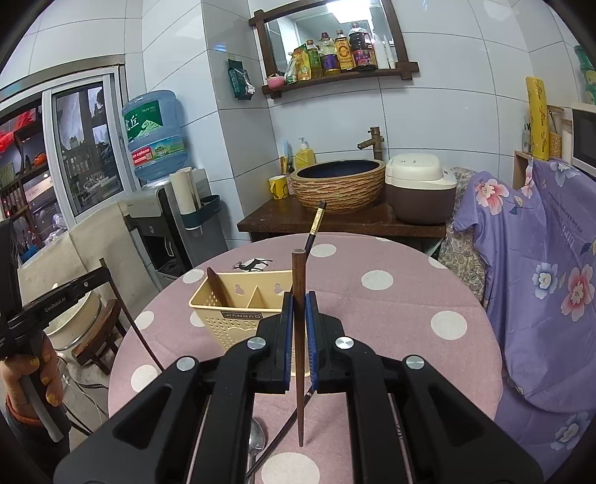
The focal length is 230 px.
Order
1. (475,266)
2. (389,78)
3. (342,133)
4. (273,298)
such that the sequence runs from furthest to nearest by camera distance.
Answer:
1. (342,133)
2. (389,78)
3. (475,266)
4. (273,298)

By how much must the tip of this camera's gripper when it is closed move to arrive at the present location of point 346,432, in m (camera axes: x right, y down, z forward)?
(0.059, 0.205, 0.080)

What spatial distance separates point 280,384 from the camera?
6.2cm

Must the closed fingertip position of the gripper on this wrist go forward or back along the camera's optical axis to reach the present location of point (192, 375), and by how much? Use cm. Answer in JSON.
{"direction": "back", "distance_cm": 7.3}

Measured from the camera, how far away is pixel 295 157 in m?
1.104

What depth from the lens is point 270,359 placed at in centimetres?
7.2

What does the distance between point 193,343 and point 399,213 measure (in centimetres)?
65.2

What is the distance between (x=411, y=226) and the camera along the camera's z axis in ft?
2.123

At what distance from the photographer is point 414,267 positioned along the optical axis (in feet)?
1.562

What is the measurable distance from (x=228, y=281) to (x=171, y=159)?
0.761 metres

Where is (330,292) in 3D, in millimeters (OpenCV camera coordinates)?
(67, 107, 465)

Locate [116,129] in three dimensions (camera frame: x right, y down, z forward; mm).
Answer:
(-911, -552, 765)

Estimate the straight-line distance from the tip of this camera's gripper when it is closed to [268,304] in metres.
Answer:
0.199

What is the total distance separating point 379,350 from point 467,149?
1.022 metres

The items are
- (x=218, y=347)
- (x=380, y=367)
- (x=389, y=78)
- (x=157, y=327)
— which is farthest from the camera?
(x=389, y=78)

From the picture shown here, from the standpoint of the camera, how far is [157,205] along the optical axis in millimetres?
746

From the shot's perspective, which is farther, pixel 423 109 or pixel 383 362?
pixel 423 109

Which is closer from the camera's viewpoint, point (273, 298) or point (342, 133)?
point (273, 298)

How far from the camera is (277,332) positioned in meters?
0.087

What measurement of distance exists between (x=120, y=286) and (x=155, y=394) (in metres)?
1.162

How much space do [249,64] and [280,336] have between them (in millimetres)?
1253

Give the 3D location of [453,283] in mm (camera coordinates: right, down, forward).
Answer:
(324, 91, 397)

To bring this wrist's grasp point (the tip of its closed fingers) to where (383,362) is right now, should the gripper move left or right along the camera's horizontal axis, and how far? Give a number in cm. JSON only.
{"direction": "right", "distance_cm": 2.9}

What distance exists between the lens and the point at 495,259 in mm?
488

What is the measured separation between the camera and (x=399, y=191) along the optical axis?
606 mm

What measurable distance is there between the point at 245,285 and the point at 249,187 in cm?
77.3

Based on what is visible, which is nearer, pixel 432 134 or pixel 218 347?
pixel 218 347
